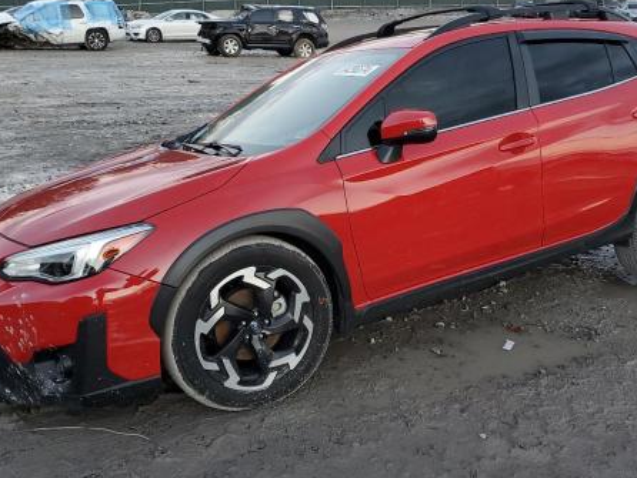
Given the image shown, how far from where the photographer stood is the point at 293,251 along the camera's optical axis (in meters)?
3.31

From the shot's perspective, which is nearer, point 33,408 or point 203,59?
point 33,408

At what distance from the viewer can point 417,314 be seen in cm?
441

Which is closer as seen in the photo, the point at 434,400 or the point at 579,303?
the point at 434,400

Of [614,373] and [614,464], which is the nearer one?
[614,464]

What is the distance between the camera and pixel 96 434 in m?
3.25

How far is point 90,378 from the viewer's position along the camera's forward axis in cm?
302

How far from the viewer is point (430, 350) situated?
3931mm

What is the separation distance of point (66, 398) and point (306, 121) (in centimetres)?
162

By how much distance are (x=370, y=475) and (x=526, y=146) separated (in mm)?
1870

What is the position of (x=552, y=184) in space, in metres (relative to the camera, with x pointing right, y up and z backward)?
(1.23, 0.28, -3.95)

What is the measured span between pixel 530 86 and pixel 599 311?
1.38 m

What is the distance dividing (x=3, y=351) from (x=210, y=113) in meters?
9.60

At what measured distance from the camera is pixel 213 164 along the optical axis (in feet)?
11.4

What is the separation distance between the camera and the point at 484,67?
392 centimetres

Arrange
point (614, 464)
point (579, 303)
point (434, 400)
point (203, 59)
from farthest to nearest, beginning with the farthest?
1. point (203, 59)
2. point (579, 303)
3. point (434, 400)
4. point (614, 464)

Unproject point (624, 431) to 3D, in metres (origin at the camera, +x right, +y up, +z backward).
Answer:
(1.25, -0.79, -3.10)

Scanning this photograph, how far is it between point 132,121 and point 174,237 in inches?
350

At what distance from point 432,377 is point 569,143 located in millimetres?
1454

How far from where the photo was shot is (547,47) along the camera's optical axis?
4.15m

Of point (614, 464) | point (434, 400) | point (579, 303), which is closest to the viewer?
point (614, 464)

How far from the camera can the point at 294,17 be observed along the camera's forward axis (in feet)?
83.6

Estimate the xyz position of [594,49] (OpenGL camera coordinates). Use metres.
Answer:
(1.61, 1.10, -4.34)
